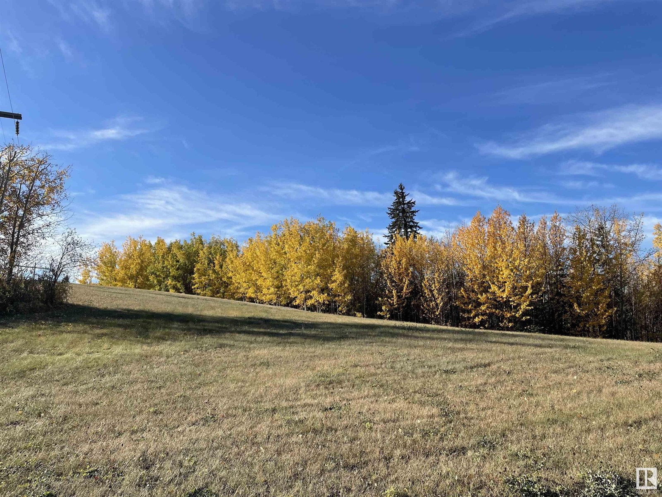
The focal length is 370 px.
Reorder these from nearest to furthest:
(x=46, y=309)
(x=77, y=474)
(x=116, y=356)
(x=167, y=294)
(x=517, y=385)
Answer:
(x=77, y=474) < (x=517, y=385) < (x=116, y=356) < (x=46, y=309) < (x=167, y=294)

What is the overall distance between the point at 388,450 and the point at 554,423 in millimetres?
3974

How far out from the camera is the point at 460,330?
26.7 metres

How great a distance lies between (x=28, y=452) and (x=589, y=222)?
45.9m

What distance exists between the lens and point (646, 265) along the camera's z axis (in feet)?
129

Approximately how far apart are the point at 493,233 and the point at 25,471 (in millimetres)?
40554

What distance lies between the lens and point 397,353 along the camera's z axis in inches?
679

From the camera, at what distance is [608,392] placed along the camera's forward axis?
10406 mm

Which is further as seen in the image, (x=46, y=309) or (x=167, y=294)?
(x=167, y=294)

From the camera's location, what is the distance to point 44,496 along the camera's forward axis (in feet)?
17.4

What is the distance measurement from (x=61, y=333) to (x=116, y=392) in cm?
965

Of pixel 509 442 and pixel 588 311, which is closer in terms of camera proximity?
pixel 509 442

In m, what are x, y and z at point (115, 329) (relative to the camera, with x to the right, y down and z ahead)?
(-11.87, 4.47, 20.09)

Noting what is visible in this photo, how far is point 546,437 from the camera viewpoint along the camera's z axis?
7.21 meters

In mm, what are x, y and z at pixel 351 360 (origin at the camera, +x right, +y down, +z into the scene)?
(885, 4741, 15469)

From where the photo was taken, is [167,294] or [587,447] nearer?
[587,447]

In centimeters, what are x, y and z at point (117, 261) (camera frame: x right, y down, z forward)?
(-4008, 245, 6862)

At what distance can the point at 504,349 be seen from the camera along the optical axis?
60.0 feet

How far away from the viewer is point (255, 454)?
21.9 feet

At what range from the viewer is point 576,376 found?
1259 centimetres

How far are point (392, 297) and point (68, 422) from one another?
135ft

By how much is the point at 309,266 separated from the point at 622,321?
32882 millimetres

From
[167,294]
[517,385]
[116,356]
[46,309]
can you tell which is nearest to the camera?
[517,385]
